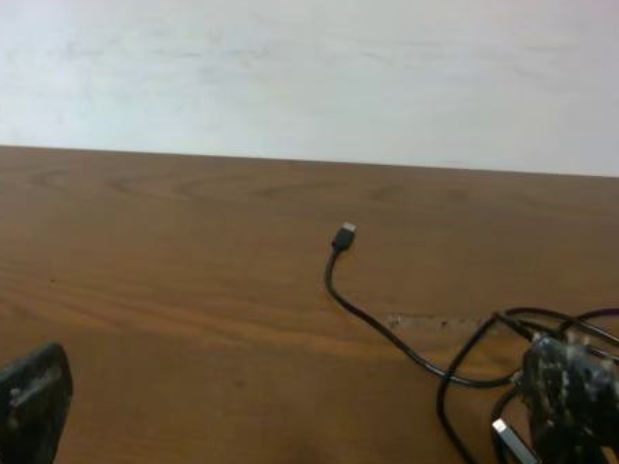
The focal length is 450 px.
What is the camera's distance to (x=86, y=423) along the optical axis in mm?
273

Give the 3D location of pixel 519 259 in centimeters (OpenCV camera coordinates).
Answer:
(19.5, 2.6, 42.6)

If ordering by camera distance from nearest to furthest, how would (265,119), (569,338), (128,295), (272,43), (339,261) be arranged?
(569,338) < (128,295) < (339,261) < (272,43) < (265,119)

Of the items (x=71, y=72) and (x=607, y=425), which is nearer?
(x=607, y=425)

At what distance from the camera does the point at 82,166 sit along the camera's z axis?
60.1 cm

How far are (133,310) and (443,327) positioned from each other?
0.806 feet

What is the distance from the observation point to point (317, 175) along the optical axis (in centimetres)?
57.1

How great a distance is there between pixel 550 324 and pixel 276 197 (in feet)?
0.987

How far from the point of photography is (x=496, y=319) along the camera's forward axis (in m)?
0.358

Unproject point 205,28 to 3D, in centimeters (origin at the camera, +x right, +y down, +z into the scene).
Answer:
(-12.7, -24.8, 53.8)

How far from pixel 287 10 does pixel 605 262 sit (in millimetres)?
423

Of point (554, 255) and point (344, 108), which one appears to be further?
point (344, 108)

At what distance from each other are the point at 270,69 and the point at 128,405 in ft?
1.374

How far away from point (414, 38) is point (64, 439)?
508 millimetres

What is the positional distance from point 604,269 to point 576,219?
91 millimetres

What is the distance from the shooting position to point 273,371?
12.20 inches

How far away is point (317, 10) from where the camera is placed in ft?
1.685

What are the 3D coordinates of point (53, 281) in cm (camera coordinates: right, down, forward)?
(-22.9, 4.5, 38.9)

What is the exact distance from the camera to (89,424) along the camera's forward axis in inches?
10.71

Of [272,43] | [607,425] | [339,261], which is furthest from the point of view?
[272,43]

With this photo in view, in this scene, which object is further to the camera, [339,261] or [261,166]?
[261,166]

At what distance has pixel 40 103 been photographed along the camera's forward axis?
620 mm

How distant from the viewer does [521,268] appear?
16.28 inches
